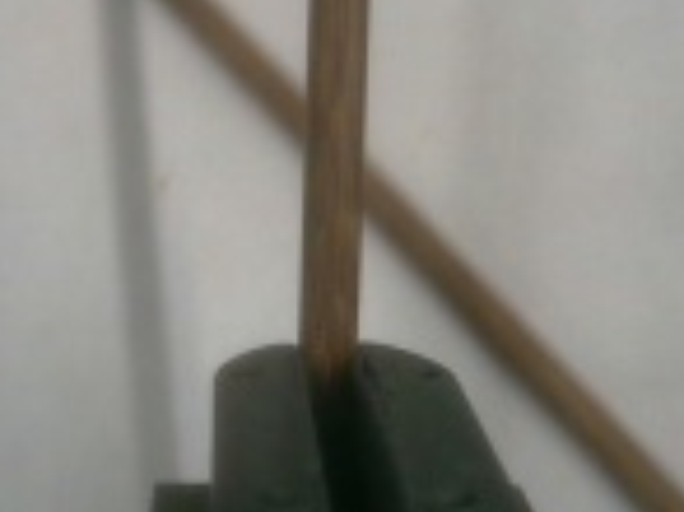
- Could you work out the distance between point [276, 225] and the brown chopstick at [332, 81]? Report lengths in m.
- around 0.065 m
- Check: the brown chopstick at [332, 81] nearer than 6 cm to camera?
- nope
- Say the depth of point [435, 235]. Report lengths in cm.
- around 16.7 cm
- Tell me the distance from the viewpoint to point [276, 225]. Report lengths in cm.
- around 16.3 cm
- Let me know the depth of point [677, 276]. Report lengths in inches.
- around 6.8 in
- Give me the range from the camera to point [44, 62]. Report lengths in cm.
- around 15.8 cm
